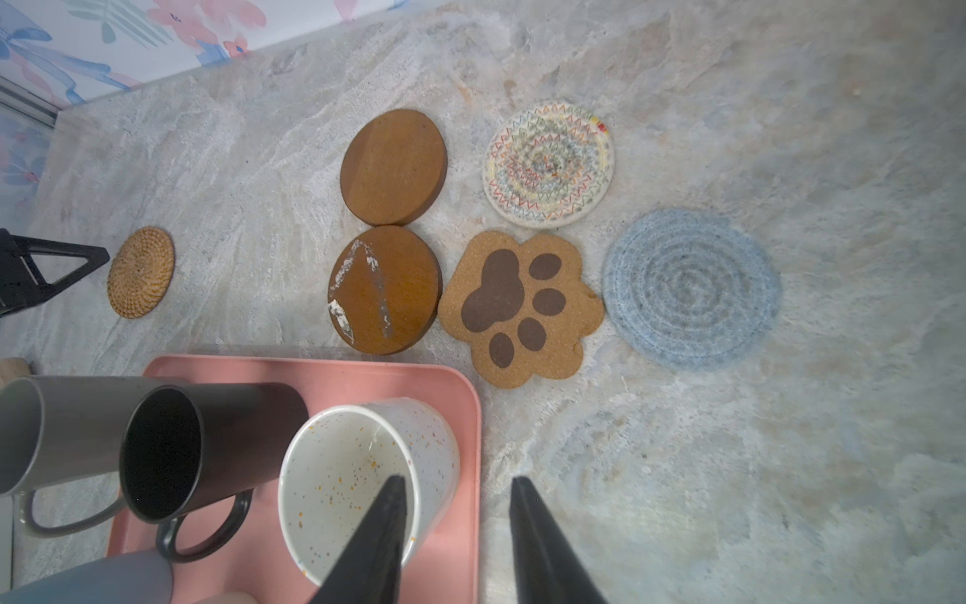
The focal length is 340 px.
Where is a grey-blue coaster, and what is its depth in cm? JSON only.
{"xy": [692, 287], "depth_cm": 23.1}
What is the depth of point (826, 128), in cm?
22.8
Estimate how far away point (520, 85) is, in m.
0.306
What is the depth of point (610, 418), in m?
0.238
